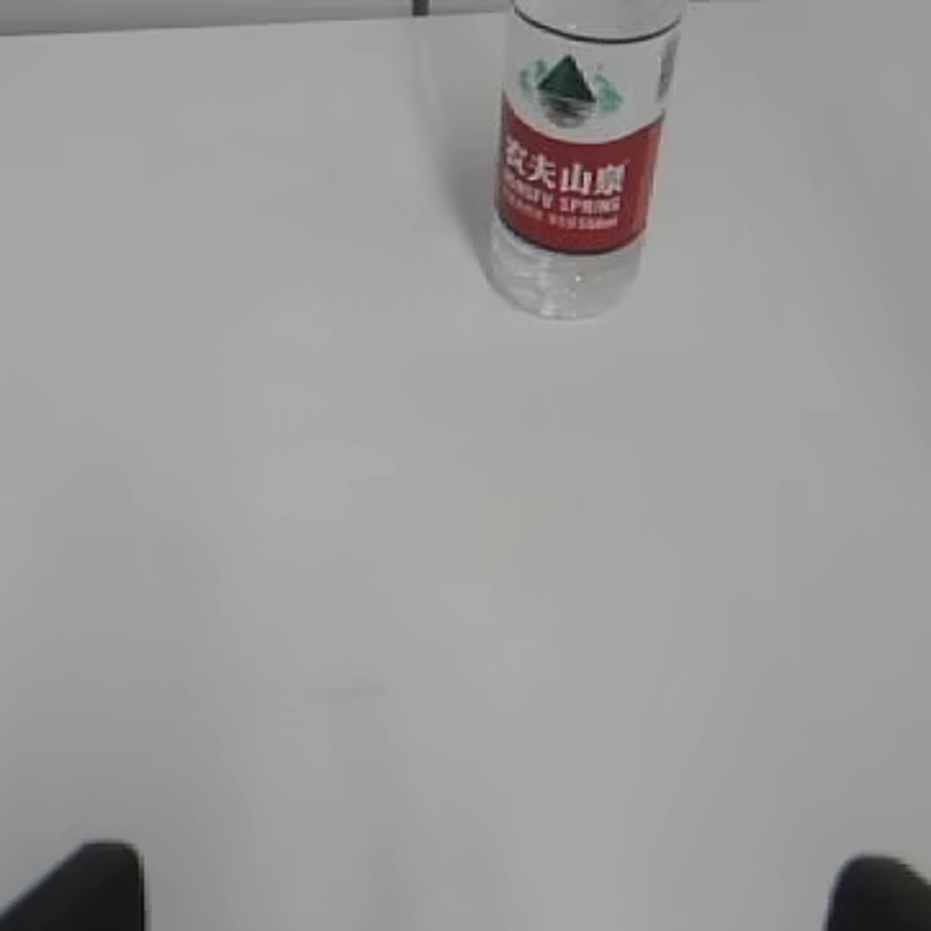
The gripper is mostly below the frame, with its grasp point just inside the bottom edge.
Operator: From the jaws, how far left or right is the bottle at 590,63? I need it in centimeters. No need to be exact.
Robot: right by 3 centimetres
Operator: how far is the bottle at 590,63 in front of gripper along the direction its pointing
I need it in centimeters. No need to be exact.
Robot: 36 centimetres
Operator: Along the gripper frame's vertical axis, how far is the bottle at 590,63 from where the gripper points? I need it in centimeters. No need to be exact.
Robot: up by 8 centimetres
